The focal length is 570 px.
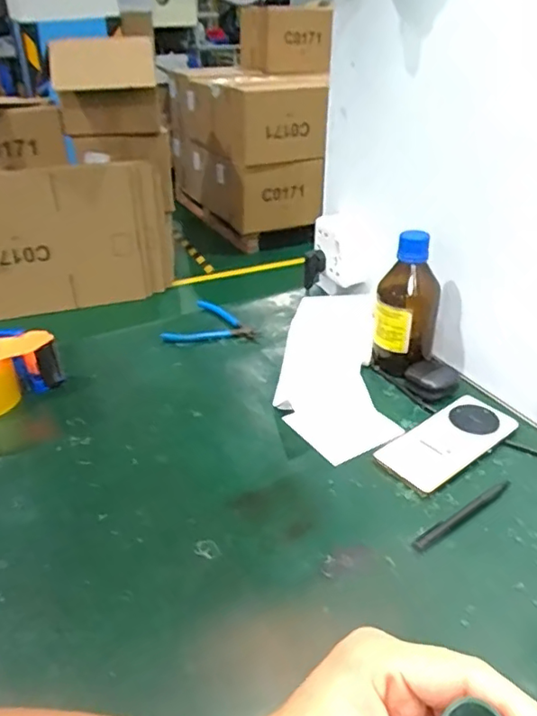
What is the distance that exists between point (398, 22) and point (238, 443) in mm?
567

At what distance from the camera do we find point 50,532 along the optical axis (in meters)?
0.547

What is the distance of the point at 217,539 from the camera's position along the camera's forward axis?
0.542 m

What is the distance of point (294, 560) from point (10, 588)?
25.0 cm

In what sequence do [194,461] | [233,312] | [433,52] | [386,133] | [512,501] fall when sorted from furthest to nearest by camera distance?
1. [233,312]
2. [386,133]
3. [433,52]
4. [194,461]
5. [512,501]

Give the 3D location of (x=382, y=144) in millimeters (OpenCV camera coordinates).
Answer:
(160, -300, 825)

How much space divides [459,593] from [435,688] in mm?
317

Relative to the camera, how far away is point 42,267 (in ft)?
8.164

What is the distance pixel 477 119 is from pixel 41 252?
2.087 meters

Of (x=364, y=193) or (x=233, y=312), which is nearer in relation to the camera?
(x=364, y=193)

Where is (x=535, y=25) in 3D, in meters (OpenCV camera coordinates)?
(0.281, -0.349, 0.625)

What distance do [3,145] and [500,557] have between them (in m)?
2.339

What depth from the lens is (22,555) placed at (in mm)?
521

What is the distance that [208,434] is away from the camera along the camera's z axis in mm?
684

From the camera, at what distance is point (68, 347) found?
82.3cm

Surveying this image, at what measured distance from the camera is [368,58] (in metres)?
0.798

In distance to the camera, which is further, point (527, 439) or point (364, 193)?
point (364, 193)

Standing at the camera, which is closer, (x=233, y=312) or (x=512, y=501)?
(x=512, y=501)

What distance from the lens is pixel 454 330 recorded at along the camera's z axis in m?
0.770

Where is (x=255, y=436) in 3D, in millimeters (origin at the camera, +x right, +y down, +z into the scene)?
(-16, 93, 677)

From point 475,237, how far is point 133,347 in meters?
0.493

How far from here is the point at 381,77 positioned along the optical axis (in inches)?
31.41

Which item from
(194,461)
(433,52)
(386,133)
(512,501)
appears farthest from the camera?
(386,133)
